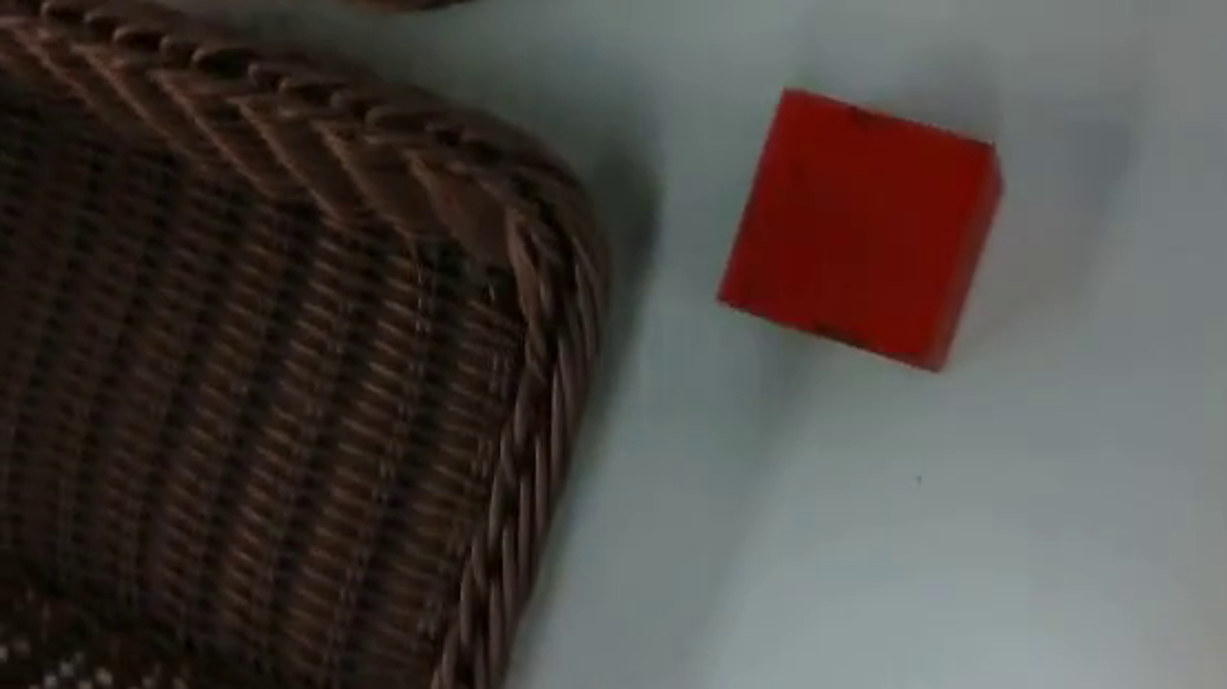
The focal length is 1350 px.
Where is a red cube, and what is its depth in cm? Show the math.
Location: (869, 216)
Edges: (831, 337), (898, 119)
Size in the image = √((898 − 831)² + (337 − 119)²) = 228 px
Actual size ≈ 4.9 cm
Distance = focal length × actual size / size in the image = 1350 × 4.9 / 228 = 29.0 cm
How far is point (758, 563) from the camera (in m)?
0.346
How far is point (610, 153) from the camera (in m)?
0.360
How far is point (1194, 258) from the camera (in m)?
0.322
